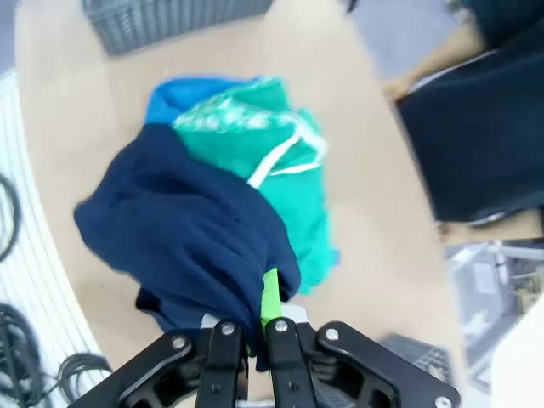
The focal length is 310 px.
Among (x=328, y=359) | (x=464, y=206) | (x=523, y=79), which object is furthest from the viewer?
(x=464, y=206)

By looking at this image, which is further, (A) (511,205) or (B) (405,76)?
(B) (405,76)

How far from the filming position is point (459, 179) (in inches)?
21.58

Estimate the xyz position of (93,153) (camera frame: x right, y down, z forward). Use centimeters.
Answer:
(-26.4, -8.8, 40.1)

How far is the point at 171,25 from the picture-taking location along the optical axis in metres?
0.381

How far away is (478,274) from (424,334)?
4.728ft

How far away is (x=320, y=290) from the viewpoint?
465 millimetres

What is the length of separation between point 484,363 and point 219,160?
2.248 metres

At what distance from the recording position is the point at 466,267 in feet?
5.052

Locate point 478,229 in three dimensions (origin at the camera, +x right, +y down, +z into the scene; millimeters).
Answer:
(480, 40, 610)

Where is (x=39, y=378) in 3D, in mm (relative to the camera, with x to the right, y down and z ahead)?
(-502, 359, 459)

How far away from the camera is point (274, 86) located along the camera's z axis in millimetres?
366

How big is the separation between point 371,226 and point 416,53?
5.374 ft

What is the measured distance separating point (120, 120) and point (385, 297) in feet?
1.679

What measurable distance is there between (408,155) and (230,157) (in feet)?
1.053

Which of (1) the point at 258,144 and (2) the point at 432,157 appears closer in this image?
(1) the point at 258,144

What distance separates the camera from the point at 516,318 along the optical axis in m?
1.665

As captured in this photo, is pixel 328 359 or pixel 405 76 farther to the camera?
pixel 405 76

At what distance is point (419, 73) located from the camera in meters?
0.610

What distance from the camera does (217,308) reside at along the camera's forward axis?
121 millimetres

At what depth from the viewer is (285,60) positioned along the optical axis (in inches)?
18.31

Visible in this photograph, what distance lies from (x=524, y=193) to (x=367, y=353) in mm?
550

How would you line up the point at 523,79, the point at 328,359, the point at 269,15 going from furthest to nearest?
the point at 269,15, the point at 523,79, the point at 328,359
